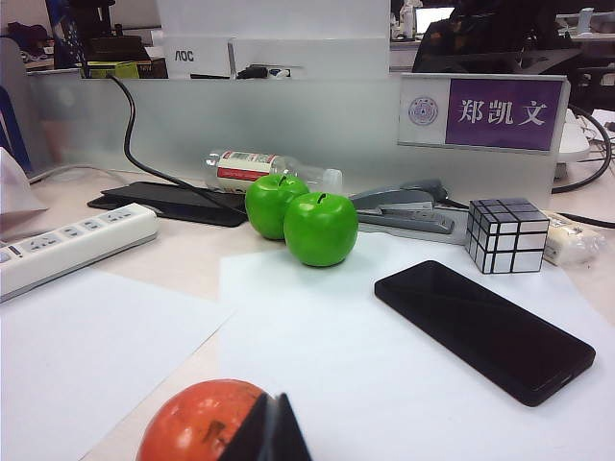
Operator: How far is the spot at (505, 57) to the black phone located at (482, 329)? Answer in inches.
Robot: 22.4 inches
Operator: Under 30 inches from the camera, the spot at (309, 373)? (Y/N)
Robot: Y
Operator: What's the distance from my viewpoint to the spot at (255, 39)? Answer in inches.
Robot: 30.6 inches
